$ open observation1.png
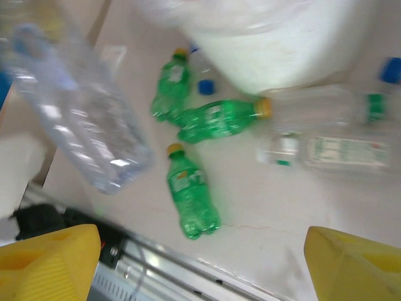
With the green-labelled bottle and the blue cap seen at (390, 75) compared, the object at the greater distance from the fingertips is the blue cap.
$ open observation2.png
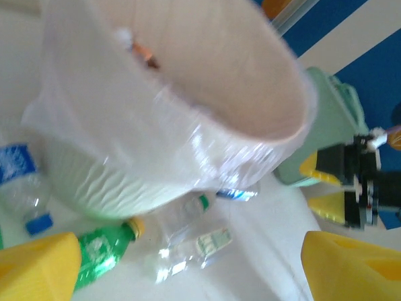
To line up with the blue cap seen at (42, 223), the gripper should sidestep left.
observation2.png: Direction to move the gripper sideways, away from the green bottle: right.
